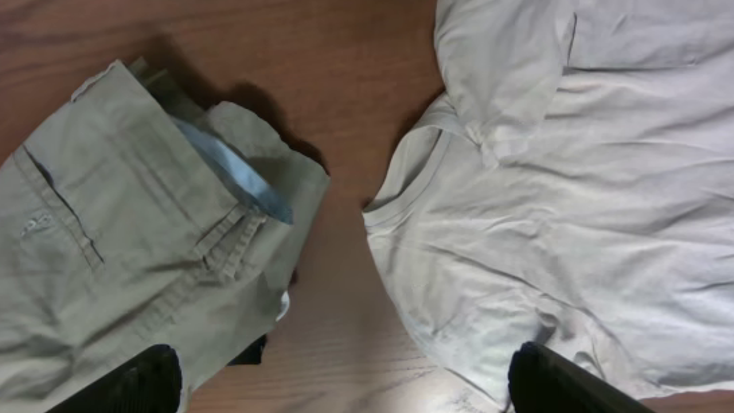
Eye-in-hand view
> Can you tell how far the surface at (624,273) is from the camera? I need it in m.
0.402 metres
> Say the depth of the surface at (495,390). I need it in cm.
41.2 centimetres
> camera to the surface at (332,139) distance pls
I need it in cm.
42.0 centimetres
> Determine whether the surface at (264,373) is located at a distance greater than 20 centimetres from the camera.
yes
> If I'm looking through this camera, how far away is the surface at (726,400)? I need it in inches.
15.7 inches
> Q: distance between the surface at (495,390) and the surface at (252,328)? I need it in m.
0.234 metres
